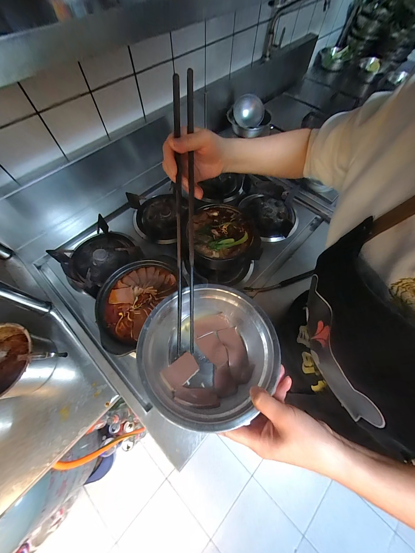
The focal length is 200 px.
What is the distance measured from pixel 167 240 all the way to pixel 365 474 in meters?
0.615

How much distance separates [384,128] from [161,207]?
1.920 feet

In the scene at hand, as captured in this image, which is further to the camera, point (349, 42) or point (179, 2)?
point (349, 42)

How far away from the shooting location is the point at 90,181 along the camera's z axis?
685 mm

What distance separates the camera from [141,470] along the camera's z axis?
97.3 centimetres

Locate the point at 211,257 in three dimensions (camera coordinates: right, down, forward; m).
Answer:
(0.010, -0.044, 0.466)

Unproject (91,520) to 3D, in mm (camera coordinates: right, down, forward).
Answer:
(-520, 1089, 896)

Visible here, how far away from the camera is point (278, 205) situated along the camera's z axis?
0.693 m

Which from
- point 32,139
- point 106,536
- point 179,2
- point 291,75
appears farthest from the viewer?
point 291,75

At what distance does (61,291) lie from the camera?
573mm

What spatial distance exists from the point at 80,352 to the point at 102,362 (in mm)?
69

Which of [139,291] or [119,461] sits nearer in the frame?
[139,291]

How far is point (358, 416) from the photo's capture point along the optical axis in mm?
264

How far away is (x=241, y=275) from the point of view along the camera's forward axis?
58.0 cm

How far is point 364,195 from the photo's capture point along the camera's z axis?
0.272 m

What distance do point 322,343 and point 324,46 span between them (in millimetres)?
1835

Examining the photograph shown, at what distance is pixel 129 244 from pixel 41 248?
0.294 metres

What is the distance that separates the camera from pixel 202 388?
29.9cm

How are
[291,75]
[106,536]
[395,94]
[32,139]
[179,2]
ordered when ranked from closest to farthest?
[395,94] → [179,2] → [32,139] → [106,536] → [291,75]

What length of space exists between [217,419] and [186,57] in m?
1.048

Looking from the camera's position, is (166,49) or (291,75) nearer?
(166,49)

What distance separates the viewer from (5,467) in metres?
0.406

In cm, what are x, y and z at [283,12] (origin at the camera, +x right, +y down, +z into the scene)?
(31.0, -107.3, 81.7)
